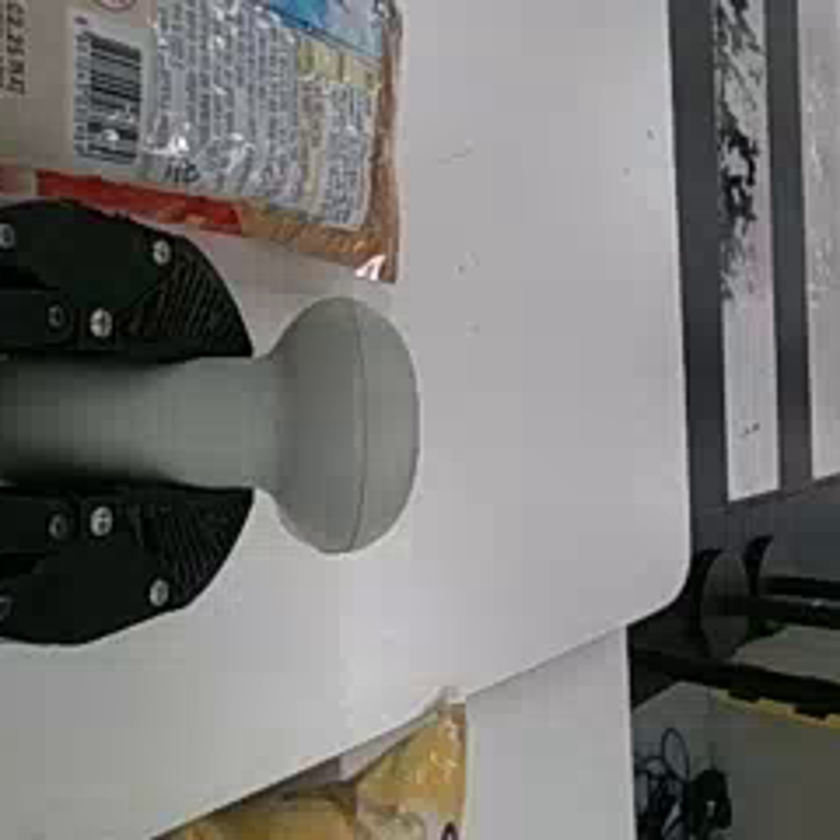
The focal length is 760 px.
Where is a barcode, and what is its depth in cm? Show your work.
Location: (110, 61)
Endpoints: (75, 91), (141, 91)
Span in the image = 141 - 75 = 66 px
Real span ~ 1.7 cm
Depth = focal length * real span / span in the image = 760 * 1.7 / 66 = 19.6 cm
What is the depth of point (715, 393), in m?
2.26
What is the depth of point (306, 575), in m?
0.31
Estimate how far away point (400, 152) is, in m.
0.35
